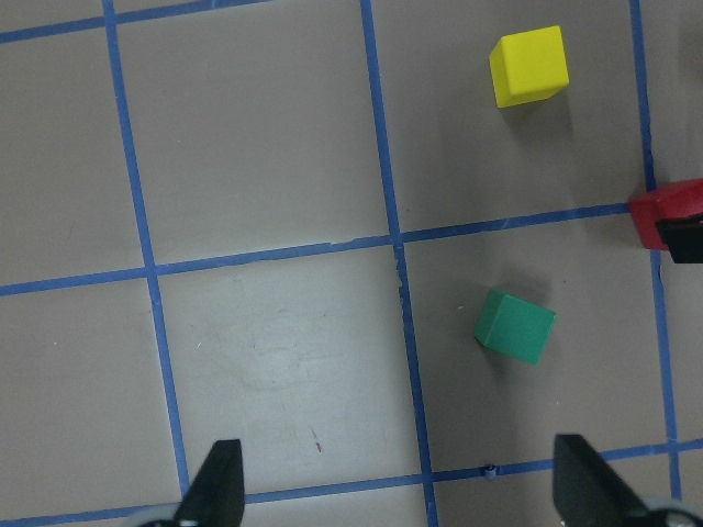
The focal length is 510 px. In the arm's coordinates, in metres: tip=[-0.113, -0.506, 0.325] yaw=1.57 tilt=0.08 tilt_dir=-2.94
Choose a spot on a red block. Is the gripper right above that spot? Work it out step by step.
Red block: pixel (677, 200)
Going straight down, the gripper lands at: (376, 314)
Offset right in the picture: about 0.253 m
Offset up in the picture: about 0.098 m
Picture right, in the arm's axes = (cos(yaw), sin(yaw)) = (cos(1.57), sin(1.57)) = (0.001, 1.000)
Picture up, in the arm's axes = (-sin(yaw), cos(yaw)) = (-1.000, 0.001)
Move = offset right * picture right + offset up * picture up = 0.253 * (0.001, 1.000) + 0.098 * (-1.000, 0.001) = (-0.098, 0.253) m
New position = tip + move = (-0.113, -0.506) + (-0.098, 0.253) = (-0.211, -0.253) m
Distance to move = sqrt((-0.098)^2 + 0.253^2) = 0.271 m
Lined up (within 0.02 m)? 0.271 >= 0.02, so no
